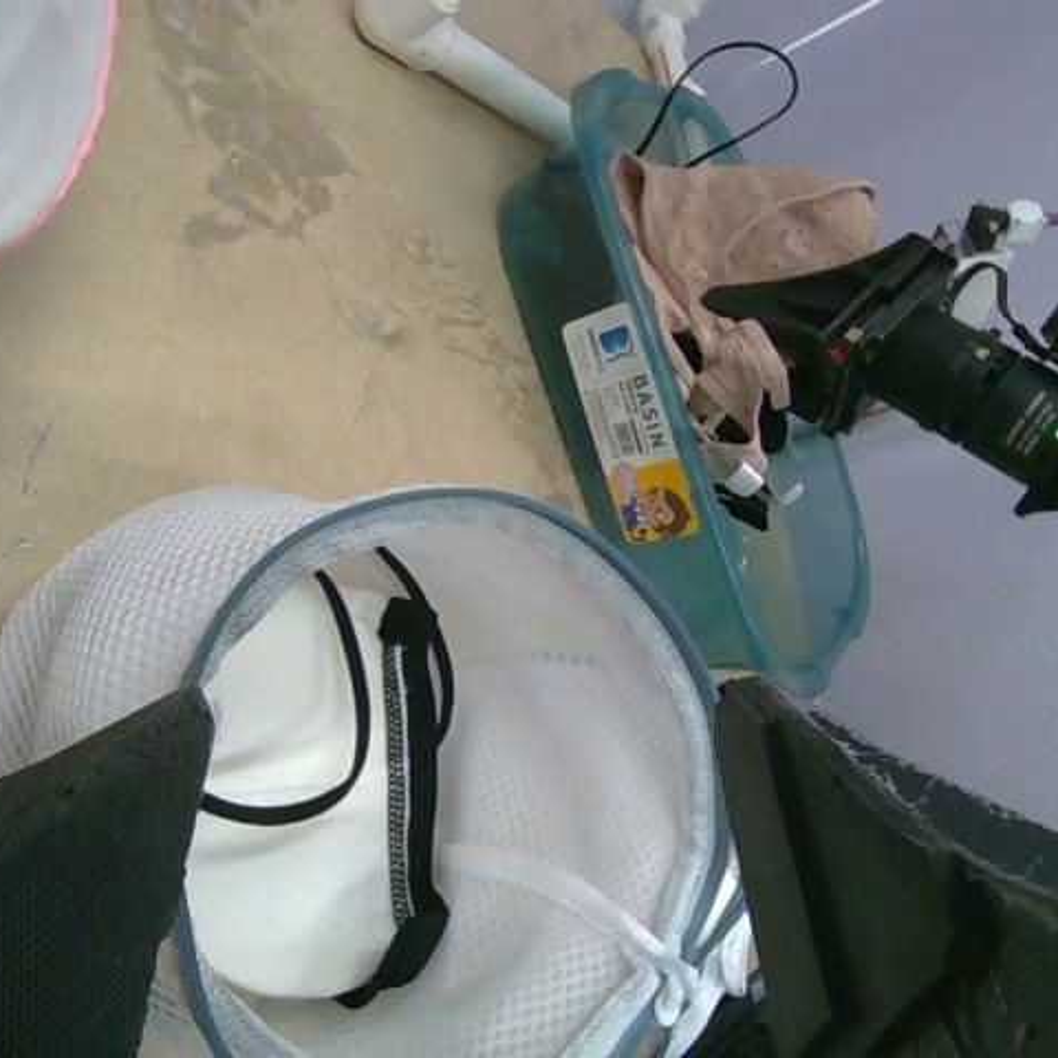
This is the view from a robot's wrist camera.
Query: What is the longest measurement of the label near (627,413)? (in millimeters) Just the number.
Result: 125
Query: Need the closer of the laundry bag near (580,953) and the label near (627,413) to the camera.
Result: laundry bag
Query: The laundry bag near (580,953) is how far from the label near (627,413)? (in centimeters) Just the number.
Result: 30.0
